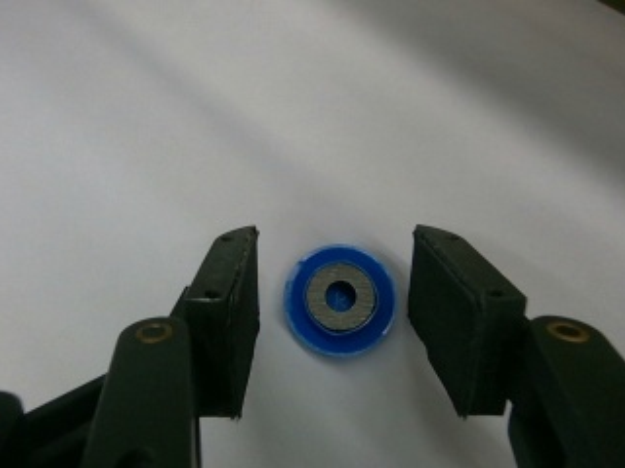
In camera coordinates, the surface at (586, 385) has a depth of 0.056 metres.
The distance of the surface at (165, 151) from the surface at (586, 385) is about 0.126 metres.
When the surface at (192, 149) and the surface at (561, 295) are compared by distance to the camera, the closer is the surface at (561, 295).
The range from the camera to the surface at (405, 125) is 0.135 metres.
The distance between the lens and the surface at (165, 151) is 0.138 metres.
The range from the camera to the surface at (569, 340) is 0.065 metres.
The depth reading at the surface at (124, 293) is 0.123 metres.
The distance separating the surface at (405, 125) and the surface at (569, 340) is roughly 0.086 metres.
